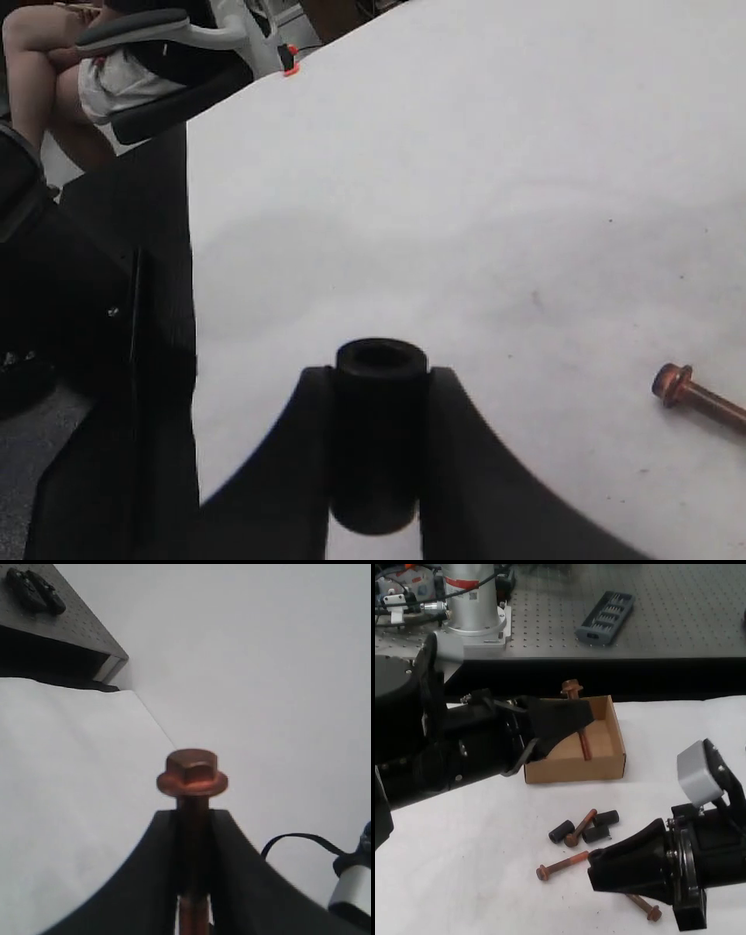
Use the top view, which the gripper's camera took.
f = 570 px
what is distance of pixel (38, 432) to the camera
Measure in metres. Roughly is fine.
Approximately 0.39 metres

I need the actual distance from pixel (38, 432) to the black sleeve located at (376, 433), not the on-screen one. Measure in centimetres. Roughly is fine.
Approximately 37 centimetres

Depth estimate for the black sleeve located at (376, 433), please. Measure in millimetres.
Approximately 107 millimetres

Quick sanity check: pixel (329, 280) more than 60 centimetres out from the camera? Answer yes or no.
No

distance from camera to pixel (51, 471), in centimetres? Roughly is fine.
Approximately 36 centimetres

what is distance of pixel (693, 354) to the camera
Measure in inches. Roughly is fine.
Approximately 10 inches

